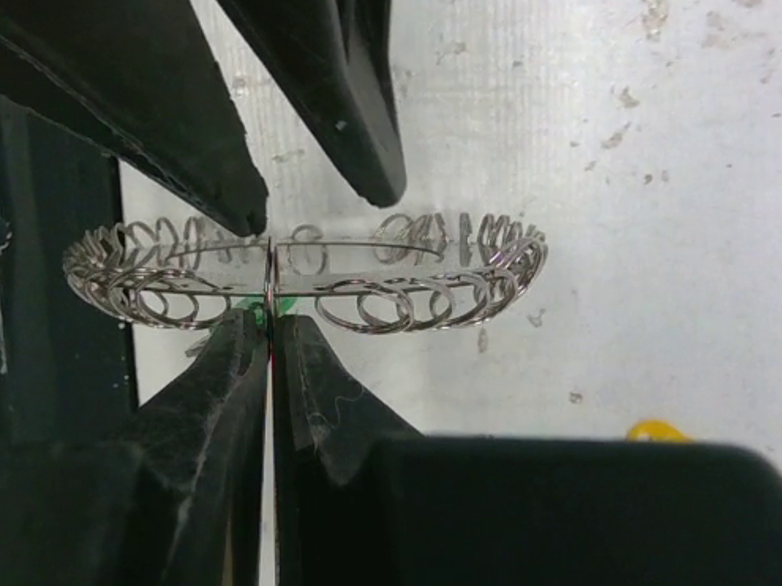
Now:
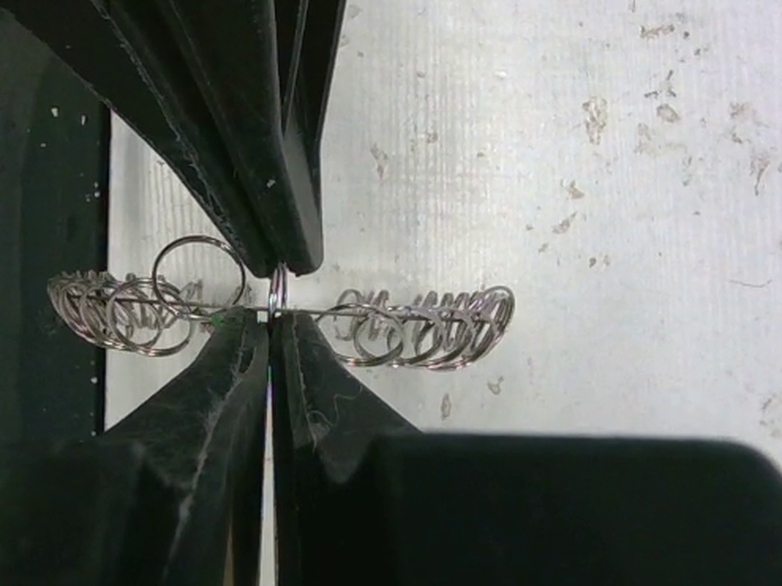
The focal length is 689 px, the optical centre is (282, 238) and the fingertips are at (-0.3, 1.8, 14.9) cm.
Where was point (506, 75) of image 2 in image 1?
out of view
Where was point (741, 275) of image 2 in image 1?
out of view
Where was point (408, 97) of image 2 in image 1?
[432, 2]
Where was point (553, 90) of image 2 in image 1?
out of view
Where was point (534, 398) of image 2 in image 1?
[581, 330]
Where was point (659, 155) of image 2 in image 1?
[733, 49]
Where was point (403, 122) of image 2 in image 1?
[427, 32]
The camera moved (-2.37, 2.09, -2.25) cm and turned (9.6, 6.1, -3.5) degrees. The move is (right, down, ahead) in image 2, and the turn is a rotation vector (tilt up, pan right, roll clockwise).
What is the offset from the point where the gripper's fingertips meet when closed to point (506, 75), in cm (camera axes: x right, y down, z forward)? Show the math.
Match in image 1: out of view, so can't triangulate
Estimated depth: about 31.7 cm
Right of the camera = (x - centre x) * depth / focal length = (506 - 282) * 31.7 / 689 = 10.3 cm
Down from the camera = (y - centre y) * depth / focal length = (75 - 238) * 31.7 / 689 = -7.5 cm
Offset = (right, down, depth) - fingertips = (10.3, -7.5, 31.7) - (-0.3, 1.8, 14.9) = (10.6, -9.3, 16.8) cm
Between the fingers? no
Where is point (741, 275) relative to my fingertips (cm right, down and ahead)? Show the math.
Match in image 1: out of view, so can't triangulate
Estimated depth: about 30.3 cm
Right of the camera: about 20.5 cm
Down from the camera: about 1.6 cm
Offset = (right, down, depth) - fingertips = (20.5, 1.6, 30.3) - (-0.3, 1.8, 14.9) = (20.8, -0.2, 15.4) cm
Between the fingers? no
